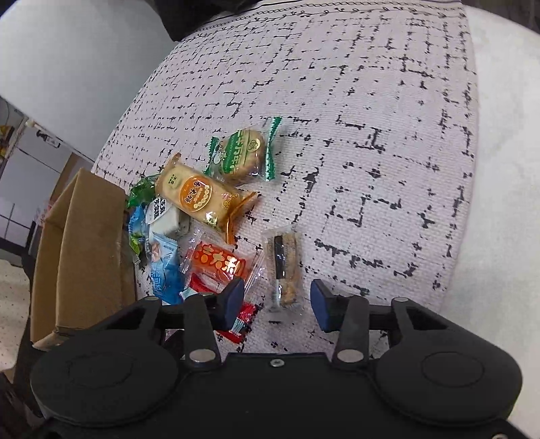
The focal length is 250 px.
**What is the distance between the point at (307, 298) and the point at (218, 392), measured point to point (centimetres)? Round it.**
Approx. 12 centimetres

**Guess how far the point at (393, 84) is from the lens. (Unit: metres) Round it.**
Approx. 0.18 metres

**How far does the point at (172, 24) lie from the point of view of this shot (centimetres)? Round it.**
Approx. 41 centimetres

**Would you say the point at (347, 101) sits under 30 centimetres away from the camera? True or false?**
True

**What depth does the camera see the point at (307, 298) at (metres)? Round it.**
Approx. 0.16 metres

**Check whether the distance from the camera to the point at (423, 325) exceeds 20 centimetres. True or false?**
False

